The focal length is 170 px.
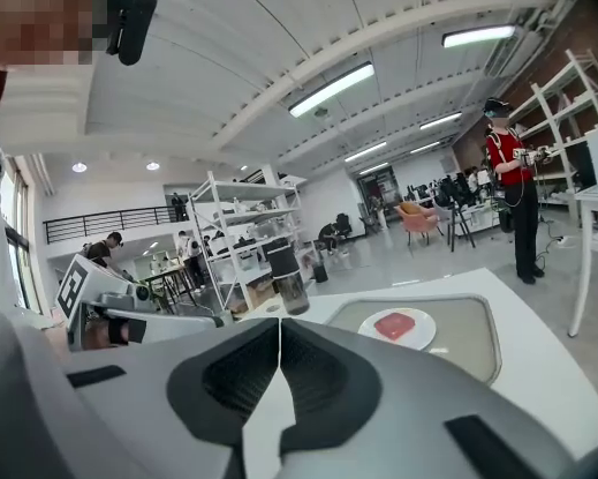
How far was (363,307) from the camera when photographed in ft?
1.540

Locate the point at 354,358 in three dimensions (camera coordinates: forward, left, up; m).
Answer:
(0.071, -0.026, -0.054)

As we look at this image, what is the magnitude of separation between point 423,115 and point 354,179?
275.1cm

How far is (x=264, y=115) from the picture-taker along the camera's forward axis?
7.988 ft

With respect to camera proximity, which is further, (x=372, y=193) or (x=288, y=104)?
(x=372, y=193)

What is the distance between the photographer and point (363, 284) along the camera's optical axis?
255.2cm

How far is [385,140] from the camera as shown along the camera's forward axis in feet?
15.023

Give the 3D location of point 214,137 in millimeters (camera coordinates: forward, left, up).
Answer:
(2453, 1389, 1707)

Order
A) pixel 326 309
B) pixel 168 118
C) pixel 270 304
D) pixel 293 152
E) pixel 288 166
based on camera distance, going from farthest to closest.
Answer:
pixel 288 166 → pixel 293 152 → pixel 168 118 → pixel 270 304 → pixel 326 309

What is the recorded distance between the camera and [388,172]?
5.071 metres

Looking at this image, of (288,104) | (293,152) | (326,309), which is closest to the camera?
(326,309)

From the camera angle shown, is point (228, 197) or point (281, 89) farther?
point (228, 197)

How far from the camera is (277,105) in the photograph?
2276 mm

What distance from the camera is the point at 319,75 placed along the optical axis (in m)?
1.861

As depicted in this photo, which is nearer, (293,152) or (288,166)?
(293,152)

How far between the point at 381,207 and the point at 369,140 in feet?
6.852

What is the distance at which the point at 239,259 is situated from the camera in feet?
6.541

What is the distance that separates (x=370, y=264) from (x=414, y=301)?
3.066 metres

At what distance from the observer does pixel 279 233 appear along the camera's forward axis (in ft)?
9.196

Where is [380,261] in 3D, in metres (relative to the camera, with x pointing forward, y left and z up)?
(3.249, -1.590, -0.429)

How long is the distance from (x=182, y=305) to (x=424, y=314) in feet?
12.280

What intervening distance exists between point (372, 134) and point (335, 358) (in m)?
5.585

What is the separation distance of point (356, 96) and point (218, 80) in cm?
234.9
